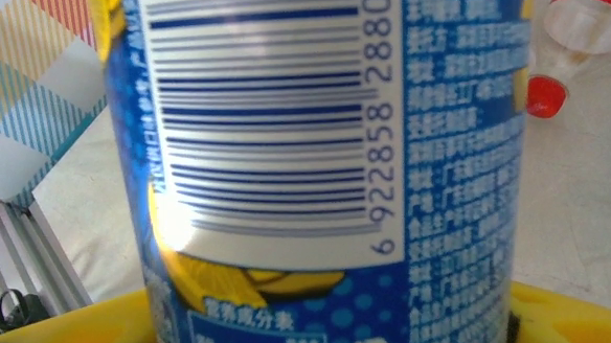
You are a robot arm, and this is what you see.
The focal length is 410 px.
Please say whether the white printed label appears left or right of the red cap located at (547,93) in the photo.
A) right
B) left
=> B
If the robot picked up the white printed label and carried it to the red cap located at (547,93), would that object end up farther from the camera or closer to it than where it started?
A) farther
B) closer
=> A
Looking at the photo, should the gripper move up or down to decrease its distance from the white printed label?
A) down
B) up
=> B
